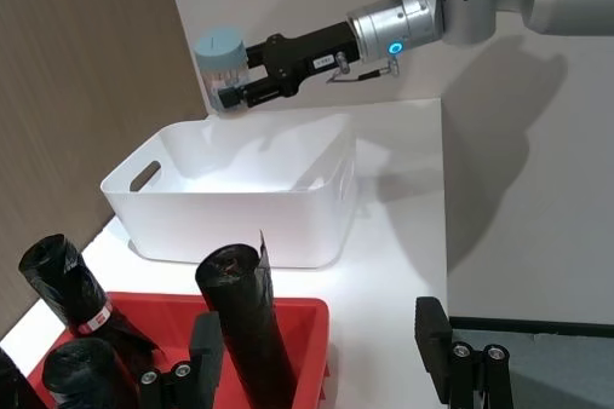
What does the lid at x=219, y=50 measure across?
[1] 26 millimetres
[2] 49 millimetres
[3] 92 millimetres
2

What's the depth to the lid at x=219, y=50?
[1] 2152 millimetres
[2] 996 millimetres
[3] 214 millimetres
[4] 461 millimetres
4

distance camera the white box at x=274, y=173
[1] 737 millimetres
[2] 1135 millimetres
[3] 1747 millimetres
1

